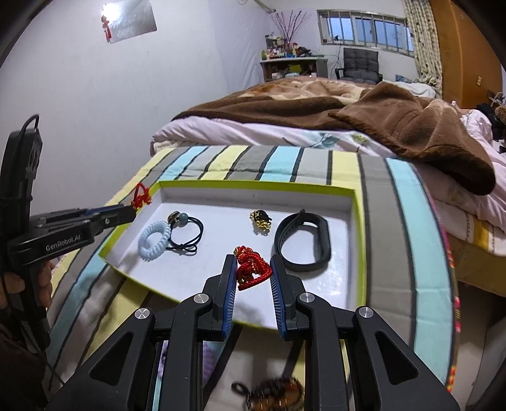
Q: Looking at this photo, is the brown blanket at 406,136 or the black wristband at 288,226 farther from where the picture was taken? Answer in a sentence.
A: Comparing the black wristband at 288,226 and the brown blanket at 406,136, the more distant object is the brown blanket.
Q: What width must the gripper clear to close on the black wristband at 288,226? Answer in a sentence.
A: A gripper closing on the black wristband at 288,226 needs an opening of about 0.053 meters.
